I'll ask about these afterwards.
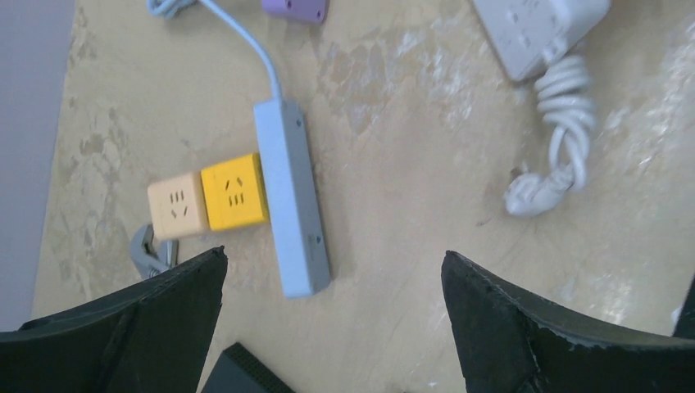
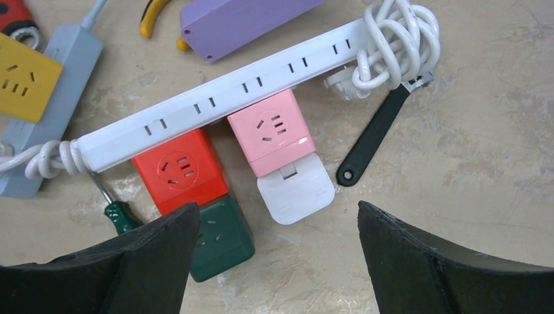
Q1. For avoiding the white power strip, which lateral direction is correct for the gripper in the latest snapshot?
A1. right

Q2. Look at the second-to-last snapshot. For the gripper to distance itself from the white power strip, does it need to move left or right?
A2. left

